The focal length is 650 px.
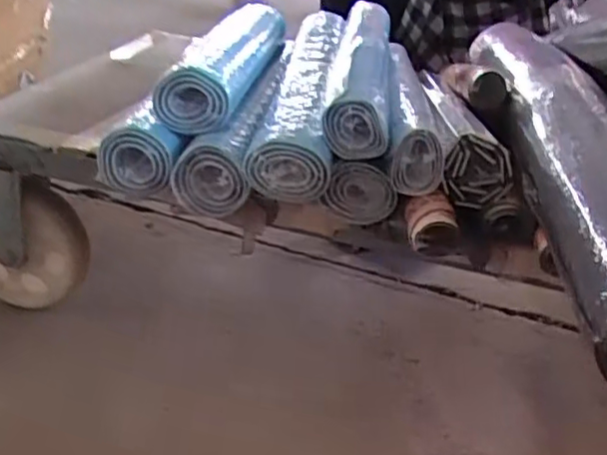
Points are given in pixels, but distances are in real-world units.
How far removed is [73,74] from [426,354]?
71.1cm

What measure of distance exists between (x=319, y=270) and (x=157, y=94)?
0.613 meters

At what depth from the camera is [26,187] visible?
0.858 metres

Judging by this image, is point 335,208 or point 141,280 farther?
point 141,280

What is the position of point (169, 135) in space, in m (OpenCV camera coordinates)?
(-0.146, -0.100, 0.695)

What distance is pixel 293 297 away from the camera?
1058 mm

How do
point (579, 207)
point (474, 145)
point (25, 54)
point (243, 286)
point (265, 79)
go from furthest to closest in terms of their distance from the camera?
1. point (243, 286)
2. point (25, 54)
3. point (265, 79)
4. point (474, 145)
5. point (579, 207)

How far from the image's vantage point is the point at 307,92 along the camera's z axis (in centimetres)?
76.6

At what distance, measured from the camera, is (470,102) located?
2.741ft

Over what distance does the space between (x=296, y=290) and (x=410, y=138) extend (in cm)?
49.5

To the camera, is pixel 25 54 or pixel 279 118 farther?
pixel 25 54

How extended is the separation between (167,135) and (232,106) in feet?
0.254

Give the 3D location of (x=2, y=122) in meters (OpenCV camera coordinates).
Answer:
(-0.377, -0.132, 0.793)

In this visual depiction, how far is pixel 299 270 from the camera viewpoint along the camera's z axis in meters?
1.195

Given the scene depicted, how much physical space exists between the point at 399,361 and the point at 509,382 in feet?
0.536

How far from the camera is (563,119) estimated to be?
2.138 feet

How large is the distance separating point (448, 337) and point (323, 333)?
8.54 inches

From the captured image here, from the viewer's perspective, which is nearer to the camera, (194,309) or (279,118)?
(279,118)

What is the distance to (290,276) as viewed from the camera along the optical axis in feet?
3.792

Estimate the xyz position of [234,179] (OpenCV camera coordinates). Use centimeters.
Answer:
(-7.2, -5.0, 66.5)

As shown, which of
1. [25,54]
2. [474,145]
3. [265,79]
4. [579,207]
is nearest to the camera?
[579,207]

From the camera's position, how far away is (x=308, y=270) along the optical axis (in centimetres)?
120.1

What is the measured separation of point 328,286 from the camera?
1.159 meters
